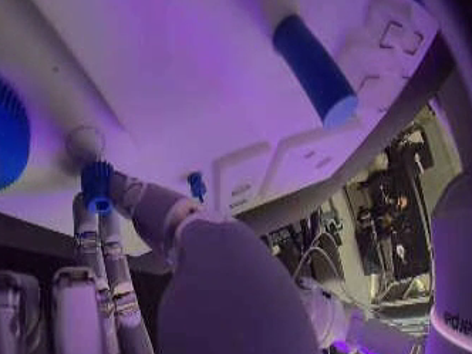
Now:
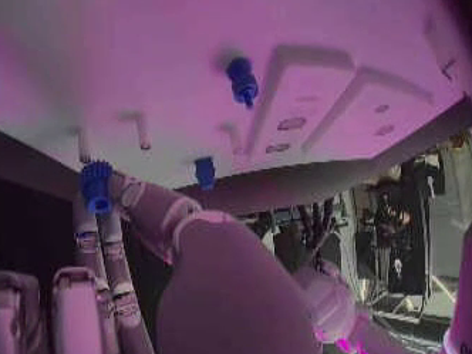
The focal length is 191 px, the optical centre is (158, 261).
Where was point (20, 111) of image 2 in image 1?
[63, 220]
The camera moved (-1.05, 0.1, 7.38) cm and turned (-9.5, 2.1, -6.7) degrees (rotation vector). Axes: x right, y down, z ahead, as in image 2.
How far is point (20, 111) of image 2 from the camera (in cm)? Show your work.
Match in image 1: (63, 220)
Lens distortion: too large to triangulate
Depth ≈ 7.9 cm
